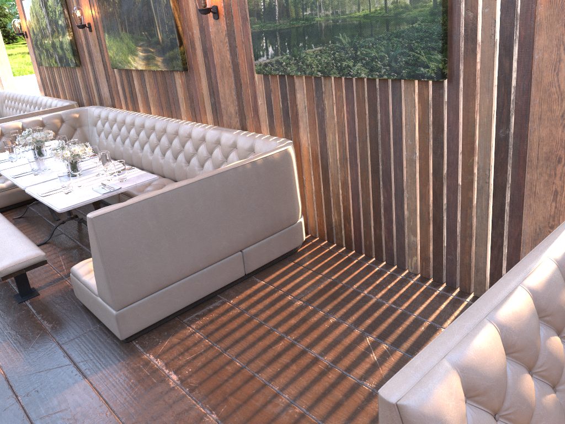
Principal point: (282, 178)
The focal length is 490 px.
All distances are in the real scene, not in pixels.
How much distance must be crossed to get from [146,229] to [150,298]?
1.47 ft

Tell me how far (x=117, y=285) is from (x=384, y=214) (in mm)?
1811

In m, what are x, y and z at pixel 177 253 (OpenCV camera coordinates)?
(-0.66, 0.47, 3.08)

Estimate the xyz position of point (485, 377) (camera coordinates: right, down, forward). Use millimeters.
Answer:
(572, 559, 1378)

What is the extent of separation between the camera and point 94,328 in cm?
317

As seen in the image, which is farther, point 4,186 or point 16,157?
point 4,186

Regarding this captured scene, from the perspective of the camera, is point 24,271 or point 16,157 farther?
point 16,157

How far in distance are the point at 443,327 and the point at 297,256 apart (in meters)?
1.29

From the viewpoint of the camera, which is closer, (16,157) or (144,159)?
(16,157)

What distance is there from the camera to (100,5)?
18.3 feet

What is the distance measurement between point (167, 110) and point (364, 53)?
9.48ft

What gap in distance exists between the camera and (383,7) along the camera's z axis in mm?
2856

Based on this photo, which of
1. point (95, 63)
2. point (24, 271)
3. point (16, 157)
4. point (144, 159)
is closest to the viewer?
point (24, 271)

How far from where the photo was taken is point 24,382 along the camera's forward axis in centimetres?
274

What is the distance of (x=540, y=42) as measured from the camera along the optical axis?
7.69 feet

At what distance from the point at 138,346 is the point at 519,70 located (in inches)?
103

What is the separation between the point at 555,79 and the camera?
2.34 meters

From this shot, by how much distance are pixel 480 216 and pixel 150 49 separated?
144 inches

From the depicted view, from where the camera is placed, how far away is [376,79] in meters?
3.14

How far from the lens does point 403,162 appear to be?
3.17 meters

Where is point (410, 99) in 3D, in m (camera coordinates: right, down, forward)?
(0.78, -0.49, 2.99)

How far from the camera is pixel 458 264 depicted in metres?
3.11

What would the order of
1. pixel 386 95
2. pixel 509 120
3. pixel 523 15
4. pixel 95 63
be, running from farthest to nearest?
pixel 95 63 > pixel 386 95 > pixel 509 120 > pixel 523 15
